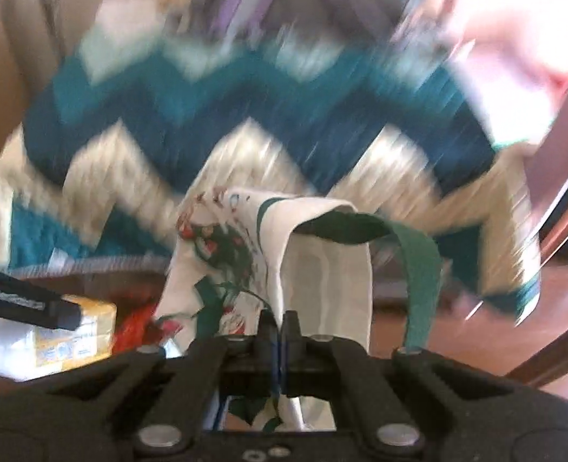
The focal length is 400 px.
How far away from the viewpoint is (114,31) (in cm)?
59.0

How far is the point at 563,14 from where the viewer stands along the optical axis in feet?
2.225

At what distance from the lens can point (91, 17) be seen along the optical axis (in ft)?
2.255

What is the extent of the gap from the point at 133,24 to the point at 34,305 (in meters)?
0.578

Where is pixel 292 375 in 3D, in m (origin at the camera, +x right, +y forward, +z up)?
(0.002, 0.094, -0.035)

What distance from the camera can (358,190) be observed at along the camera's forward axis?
1.372 feet

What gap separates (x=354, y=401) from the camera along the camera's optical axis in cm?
6.8

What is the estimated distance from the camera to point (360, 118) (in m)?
0.438

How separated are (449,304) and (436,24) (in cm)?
49.8

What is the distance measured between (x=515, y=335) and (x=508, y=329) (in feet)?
0.064

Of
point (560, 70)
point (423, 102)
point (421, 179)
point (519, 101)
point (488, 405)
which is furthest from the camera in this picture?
point (560, 70)

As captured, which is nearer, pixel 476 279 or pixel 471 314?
pixel 476 279

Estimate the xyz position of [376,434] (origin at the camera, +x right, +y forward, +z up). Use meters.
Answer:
(0.015, 0.057, -0.032)

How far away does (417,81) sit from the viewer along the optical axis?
0.498 metres

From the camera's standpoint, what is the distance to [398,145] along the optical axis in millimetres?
412

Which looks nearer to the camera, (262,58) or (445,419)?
(445,419)

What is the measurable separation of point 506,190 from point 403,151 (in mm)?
136

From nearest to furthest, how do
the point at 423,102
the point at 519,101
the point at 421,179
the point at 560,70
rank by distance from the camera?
the point at 421,179, the point at 423,102, the point at 519,101, the point at 560,70

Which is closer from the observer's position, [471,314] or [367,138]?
[367,138]

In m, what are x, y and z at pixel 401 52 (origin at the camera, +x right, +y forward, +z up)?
(0.172, 0.530, 0.259)

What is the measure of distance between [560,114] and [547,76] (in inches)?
21.25

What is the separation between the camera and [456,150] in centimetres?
41.3

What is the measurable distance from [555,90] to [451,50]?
0.452m
